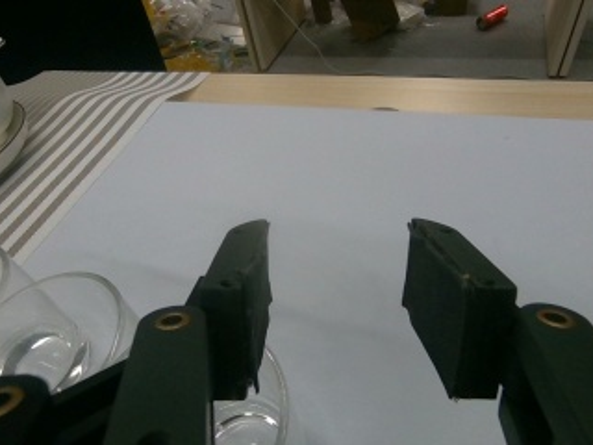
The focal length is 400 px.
the spot at pixel column 145, row 193 z distance from camera: 35 cm
the spot at pixel column 382, row 45 → the spot at pixel column 145, row 193 length: 180 cm
nearer to lens (the spot at pixel column 60, row 63 / the spot at pixel column 297, row 290): the spot at pixel column 297, row 290
the spot at pixel column 97, row 34 distance from viewpoint: 129 cm
depth gap the spot at pixel column 382, row 45 vs the spot at pixel column 560, row 104: 150 cm
the spot at pixel column 60, row 63 to the spot at pixel column 297, row 290 straight line: 128 cm
the spot at pixel column 428, row 143 distance to camera: 33 cm
the spot at pixel column 428, row 143–the spot at pixel column 97, row 34 distance: 132 cm
